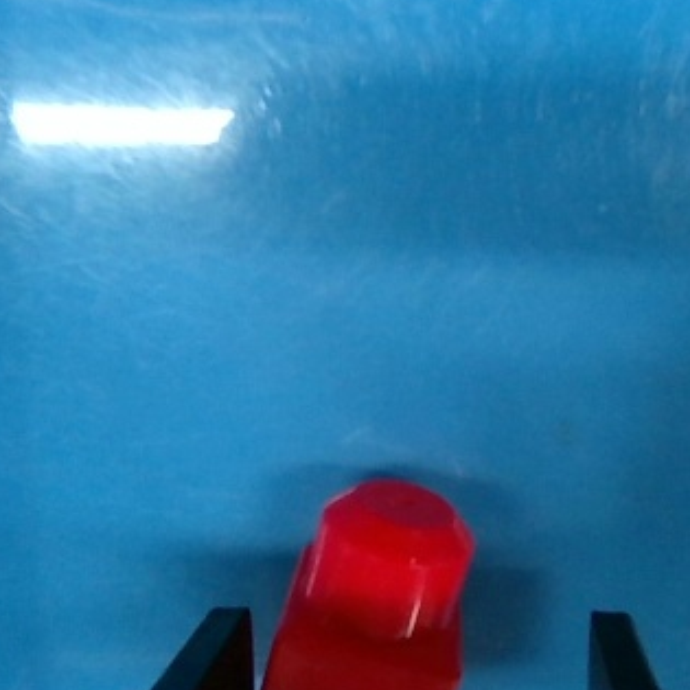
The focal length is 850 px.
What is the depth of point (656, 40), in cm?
14.2
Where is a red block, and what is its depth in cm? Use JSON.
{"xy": [360, 680], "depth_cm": 13.1}
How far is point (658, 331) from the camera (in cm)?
15.5
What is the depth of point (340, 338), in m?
0.152
